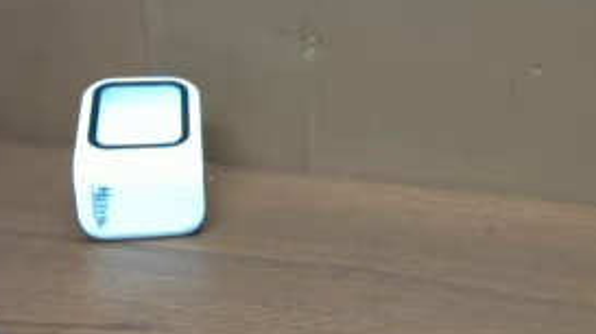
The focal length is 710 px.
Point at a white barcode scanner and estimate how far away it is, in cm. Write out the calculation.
Position in the image: (136, 158)
Endpoints: (75, 158), (201, 158)
Apparent size = 201 - 75 = 126 px
Real size: about 8.8 cm
Depth = focal length * real size / apparent size = 710 * 8.8 / 126 = 49.6 cm
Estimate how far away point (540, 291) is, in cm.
48.6
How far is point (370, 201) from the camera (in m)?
0.601
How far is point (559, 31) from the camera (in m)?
0.562
